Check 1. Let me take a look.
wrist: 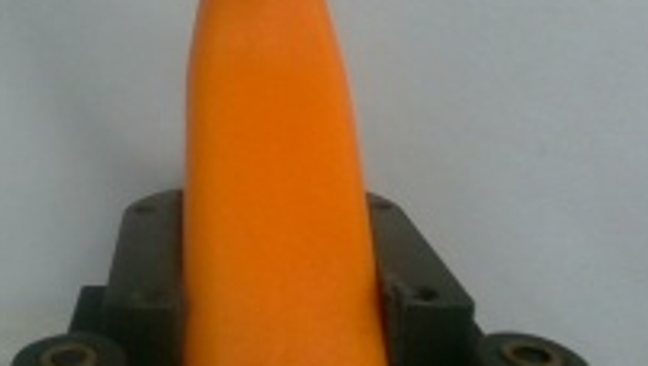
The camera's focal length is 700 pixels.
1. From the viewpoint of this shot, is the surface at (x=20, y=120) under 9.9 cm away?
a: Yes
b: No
b
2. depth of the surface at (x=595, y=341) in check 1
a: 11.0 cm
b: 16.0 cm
b
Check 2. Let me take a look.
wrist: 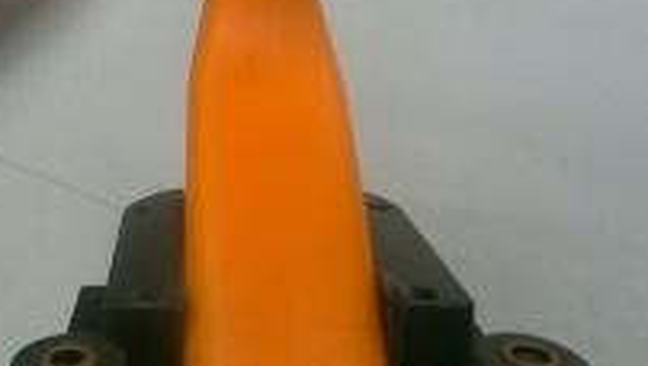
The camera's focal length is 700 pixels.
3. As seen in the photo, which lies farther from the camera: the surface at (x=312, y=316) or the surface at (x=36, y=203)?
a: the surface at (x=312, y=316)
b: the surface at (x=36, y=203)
b
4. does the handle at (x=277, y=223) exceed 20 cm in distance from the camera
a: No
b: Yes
a
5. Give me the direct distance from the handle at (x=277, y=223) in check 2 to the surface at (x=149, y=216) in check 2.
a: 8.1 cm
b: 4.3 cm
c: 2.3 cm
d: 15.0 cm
c
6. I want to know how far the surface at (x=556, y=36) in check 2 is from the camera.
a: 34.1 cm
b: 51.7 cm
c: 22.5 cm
c
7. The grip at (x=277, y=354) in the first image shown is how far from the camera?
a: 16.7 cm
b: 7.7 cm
b
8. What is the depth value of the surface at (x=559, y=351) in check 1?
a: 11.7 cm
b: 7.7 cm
b
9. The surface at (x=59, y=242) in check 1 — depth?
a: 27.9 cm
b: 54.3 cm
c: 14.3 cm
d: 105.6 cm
c
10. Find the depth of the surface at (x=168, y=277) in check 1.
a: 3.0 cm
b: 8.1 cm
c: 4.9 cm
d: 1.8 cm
b
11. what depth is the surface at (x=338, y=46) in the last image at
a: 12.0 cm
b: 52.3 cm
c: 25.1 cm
c
